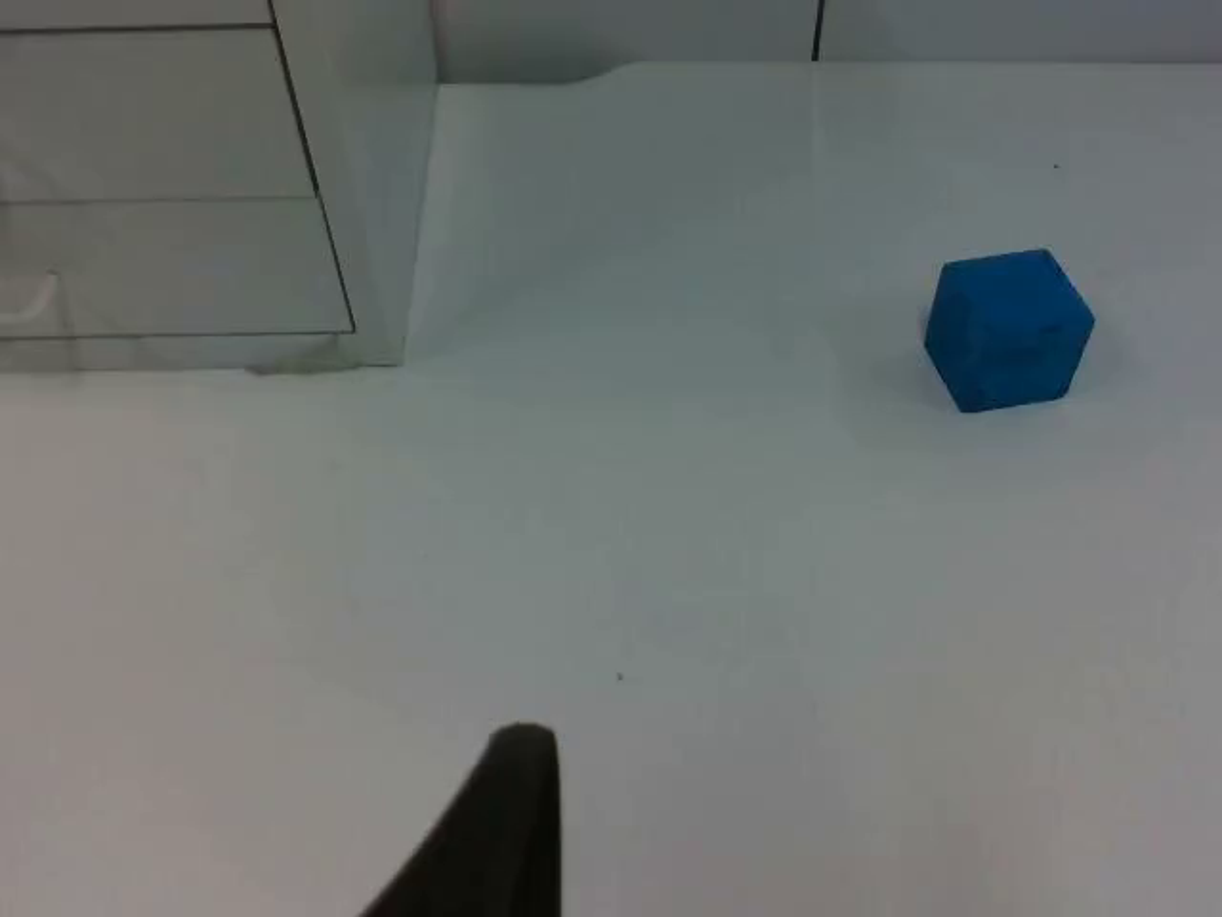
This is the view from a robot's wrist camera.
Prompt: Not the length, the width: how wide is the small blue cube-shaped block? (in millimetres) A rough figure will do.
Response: roughly 75 mm

